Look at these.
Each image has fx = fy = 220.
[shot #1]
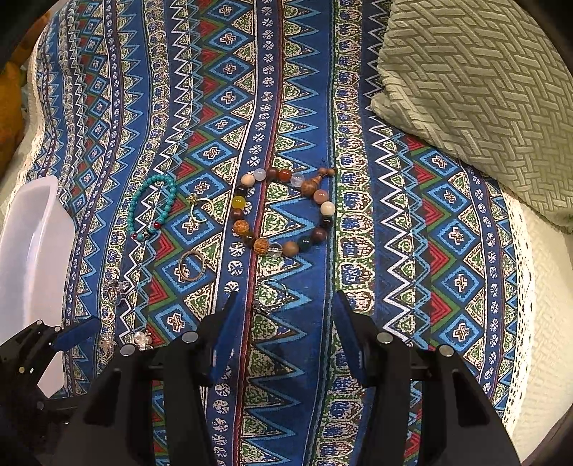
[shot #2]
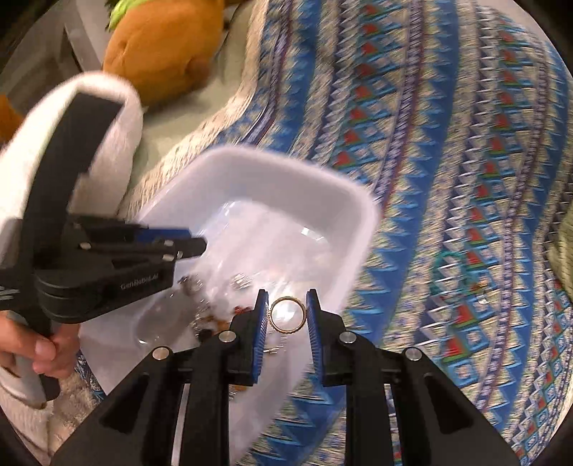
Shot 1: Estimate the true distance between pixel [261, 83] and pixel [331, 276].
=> 19.2 cm.
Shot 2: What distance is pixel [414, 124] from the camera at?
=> 22.1 cm.
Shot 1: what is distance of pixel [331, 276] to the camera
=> 13.4 cm.
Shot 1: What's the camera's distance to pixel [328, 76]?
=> 17.1 cm.
